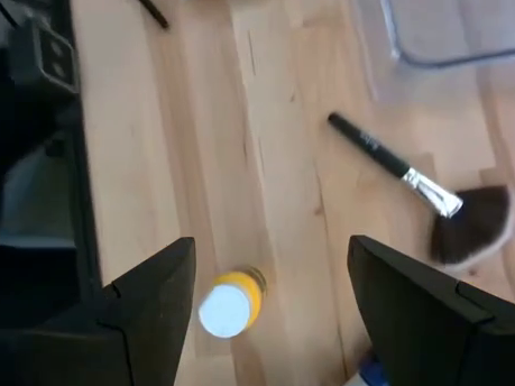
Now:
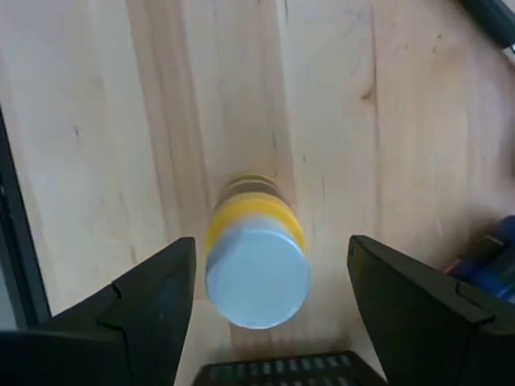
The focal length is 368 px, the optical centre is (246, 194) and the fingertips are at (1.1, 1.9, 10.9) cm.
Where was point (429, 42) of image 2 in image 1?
[353, 178]
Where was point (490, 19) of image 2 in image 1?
[387, 160]
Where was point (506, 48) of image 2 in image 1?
[402, 178]
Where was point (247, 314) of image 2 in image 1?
[222, 332]
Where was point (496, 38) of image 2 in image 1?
[394, 172]
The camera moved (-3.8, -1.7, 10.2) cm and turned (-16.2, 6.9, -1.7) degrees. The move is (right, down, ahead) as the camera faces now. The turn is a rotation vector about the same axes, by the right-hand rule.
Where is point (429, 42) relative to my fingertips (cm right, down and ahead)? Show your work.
Match in image 1: (353, 178)
Lens distortion: small
Without the rotation = (353, 178) rotated by (16.2, -6.9, 1.7) degrees = (312, 74)
Parallax in x = 312 − 429 = -117 px
Pixels from centre = 312 − 246 = 66 px
Depth = (focal length × move right − pixels from centre × move ahead) ÷ parallax = (368 × (-3.8) − 66 × 10.2) ÷ (-117) = (-1398.4 − 673.2) ÷ (-117) = -2071.6 ÷ (-117) = 17.7 cm
Right of the camera = (x − centre x) × depth ÷ focal length = (429 − 246) × 17.7 ÷ 368 = 8.8 cm
Down from the camera = (y − centre y) × depth ÷ focal length = (42 − 194) × 17.7 ÷ 368 = -7.3 cm
From the fingertips = (right, down, depth) − fingertips = (8.8, -7.3, 17.7) − (1.1, 1.9, 10.9) = (7.7, -9.2, 6.8) cm
Between the fingers? no
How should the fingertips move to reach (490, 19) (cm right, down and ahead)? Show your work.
Match in image 1: (387, 160)
Lens distortion: small
Without the rotation = (387, 160) rotated by (16.2, -6.9, 1.7) degrees = (348, 57)
Parallax in x = 348 − 490 = -142 px
Pixels from centre = 348 − 246 = 102 px
Depth = (focal length × move right − pixels from centre × move ahead) ÷ parallax = (368 × (-3.8) − 102 × 10.2) ÷ (-142) = (-1398.4 − 1040.4) ÷ (-142) = -2438.8 ÷ (-142) = 17.2 cm
Right of the camera ≈ 11.6 cm
Down from the camera ≈ -8.3 cm
From the fingertips = (right, down, depth) − fingertips = (11.6, -8.3, 17.2) − (1.1, 1.9, 10.9) = (10.5, -10.2, 6.3) cm
Between the fingers? no
